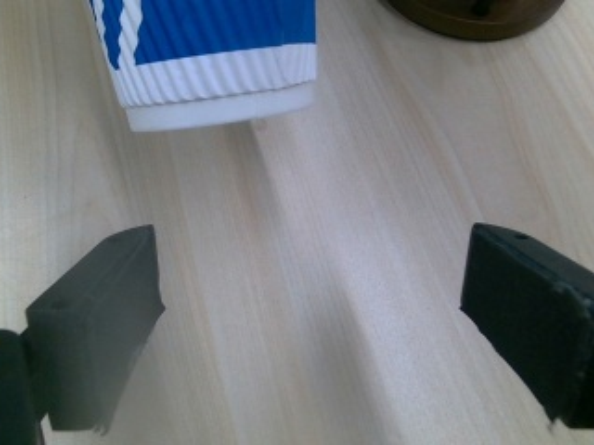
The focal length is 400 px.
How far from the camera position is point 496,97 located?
0.642 feet

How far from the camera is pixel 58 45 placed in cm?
19.3

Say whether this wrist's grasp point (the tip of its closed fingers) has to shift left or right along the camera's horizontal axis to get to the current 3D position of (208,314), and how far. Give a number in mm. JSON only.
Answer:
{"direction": "left", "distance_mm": 37}

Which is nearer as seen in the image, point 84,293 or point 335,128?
point 84,293

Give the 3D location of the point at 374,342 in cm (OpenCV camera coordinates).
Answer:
(3.0, 4.6, 15.7)

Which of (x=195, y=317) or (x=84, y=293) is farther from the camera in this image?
(x=195, y=317)

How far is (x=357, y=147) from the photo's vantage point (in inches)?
7.21

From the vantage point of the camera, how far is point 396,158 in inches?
7.18

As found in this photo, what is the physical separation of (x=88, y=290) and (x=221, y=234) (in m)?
0.100

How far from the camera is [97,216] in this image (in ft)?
0.544

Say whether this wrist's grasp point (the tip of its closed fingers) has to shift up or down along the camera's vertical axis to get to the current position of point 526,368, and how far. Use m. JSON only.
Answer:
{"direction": "down", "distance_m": 0.022}

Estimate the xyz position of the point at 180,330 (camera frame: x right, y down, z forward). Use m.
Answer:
(-0.045, 0.042, 0.154)

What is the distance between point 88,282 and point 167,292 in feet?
0.299

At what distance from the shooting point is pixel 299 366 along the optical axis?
0.501 feet

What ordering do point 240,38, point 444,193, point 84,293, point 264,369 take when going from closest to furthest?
1. point 84,293
2. point 240,38
3. point 264,369
4. point 444,193

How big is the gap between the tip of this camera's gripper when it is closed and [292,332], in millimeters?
57

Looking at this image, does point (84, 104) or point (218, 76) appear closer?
point (218, 76)

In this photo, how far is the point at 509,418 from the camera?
0.499 ft

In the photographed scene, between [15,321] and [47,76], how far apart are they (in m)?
0.115

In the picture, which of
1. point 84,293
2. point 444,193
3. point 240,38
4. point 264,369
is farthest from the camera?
point 444,193

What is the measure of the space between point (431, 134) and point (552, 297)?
0.127 metres

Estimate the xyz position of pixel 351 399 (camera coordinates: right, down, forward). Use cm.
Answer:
(2.0, 6.6, 15.0)

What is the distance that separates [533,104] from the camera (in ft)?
0.641

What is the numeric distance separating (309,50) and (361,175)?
81 millimetres

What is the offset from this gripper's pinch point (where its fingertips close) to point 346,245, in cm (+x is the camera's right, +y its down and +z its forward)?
(1.7, 0.3, 5.6)

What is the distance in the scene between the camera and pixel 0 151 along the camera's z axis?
173mm

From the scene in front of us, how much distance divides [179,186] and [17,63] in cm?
10.6
